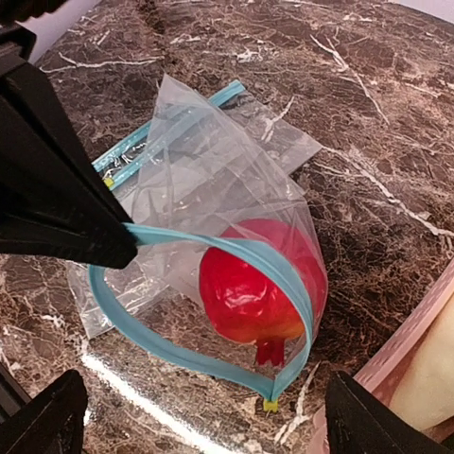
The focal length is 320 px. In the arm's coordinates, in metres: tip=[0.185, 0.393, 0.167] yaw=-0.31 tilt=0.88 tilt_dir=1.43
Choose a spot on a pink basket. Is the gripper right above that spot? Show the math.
Pink basket: pixel (382, 373)
Where the gripper would land: (236, 379)
Error right in the picture: about 0.079 m
Error up in the picture: about -0.003 m
Picture right, in the arm's axes = (cos(yaw), sin(yaw)) = (cos(-0.31), sin(-0.31)) = (0.952, -0.305)
Picture up, in the arm's axes = (-sin(yaw), cos(yaw)) = (0.305, 0.952)
Move = error right * picture right + error up * picture up = 0.079 * (0.952, -0.305) + (-0.003) * (0.305, 0.952) = (0.074, -0.027) m
Goal = tip + move = (0.185, 0.393) + (0.074, -0.027) = (0.259, 0.366) m
Distance to move = sqrt(0.074^2 + (-0.027)^2) = 0.079 m
Lined up (within 0.02 m)? 0.079 >= 0.02, so no
